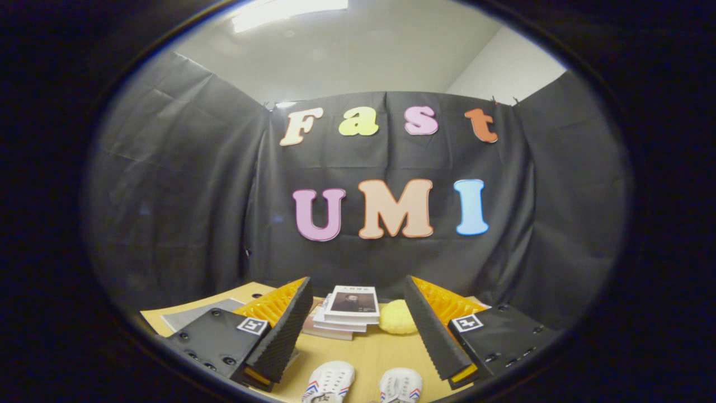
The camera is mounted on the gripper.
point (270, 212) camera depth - 104.2 cm.
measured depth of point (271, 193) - 105.6 cm.
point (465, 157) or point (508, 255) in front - Point (508, 255).
